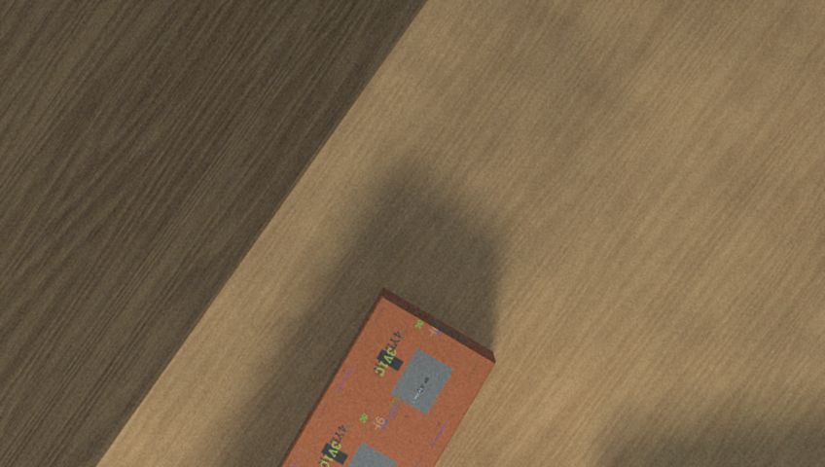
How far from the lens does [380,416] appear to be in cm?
167.3

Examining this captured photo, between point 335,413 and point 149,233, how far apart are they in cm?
94.4

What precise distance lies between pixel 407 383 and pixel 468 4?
210mm

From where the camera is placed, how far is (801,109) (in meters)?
1.732

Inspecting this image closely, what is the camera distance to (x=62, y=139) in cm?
259.4

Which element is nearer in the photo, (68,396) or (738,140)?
(738,140)

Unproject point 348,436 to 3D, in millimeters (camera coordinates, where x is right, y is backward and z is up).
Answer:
(-33, -1674, -104)

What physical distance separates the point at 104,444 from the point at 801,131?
3.307 ft

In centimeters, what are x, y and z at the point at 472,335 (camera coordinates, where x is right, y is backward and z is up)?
(3.2, -173.8, -5.4)

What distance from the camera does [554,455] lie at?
1741 mm

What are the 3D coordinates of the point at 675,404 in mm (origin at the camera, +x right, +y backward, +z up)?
(141, -1740, -91)

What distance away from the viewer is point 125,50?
2.590 metres

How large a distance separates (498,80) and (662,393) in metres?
0.189

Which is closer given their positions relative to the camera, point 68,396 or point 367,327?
point 367,327

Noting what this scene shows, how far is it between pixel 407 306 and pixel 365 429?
0.226ft

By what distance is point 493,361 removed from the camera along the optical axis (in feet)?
5.487

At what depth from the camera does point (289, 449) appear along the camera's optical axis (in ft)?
5.593

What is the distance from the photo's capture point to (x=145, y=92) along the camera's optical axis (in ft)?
8.503

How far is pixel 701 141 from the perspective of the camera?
5.686 feet

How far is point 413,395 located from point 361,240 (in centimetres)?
10.5
